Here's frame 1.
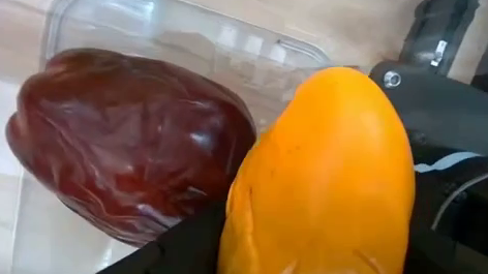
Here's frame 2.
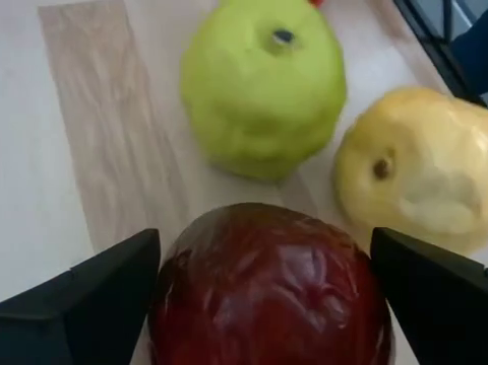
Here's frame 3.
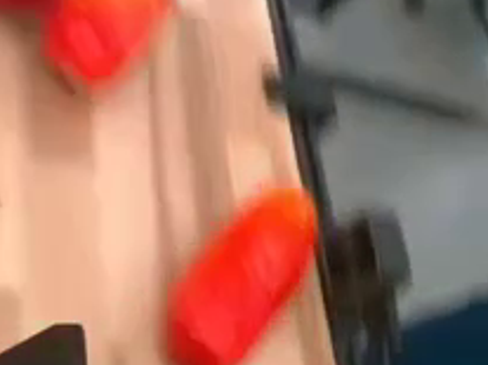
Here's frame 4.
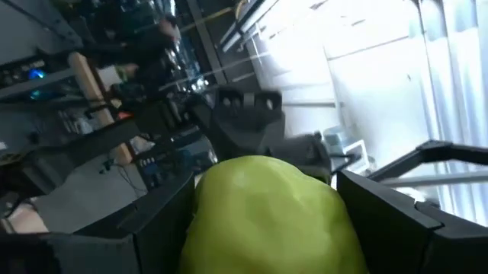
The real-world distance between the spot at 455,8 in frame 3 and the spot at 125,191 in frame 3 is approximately 226.3 cm.
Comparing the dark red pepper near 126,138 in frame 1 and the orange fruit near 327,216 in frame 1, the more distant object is the dark red pepper.
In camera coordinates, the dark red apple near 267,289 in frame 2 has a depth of 7.8 cm.
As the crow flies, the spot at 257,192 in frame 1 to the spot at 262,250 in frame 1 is 1.3 cm.
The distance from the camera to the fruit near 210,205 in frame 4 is 8.3 cm.
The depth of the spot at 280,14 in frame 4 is 378.1 cm.
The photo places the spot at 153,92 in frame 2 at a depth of 17.8 cm.
